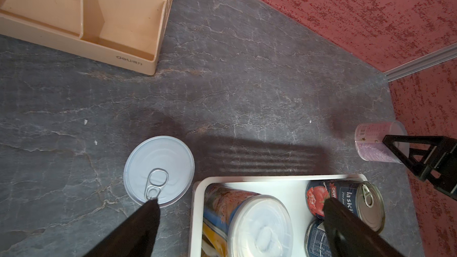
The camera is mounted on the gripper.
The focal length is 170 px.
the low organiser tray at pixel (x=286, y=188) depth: 340 mm
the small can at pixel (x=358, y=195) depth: 277 mm
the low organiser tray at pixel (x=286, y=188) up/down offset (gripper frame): down 195 mm
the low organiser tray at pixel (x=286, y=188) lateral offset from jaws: right 90 mm
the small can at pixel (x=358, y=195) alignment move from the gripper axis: right 191 mm, then down 153 mm
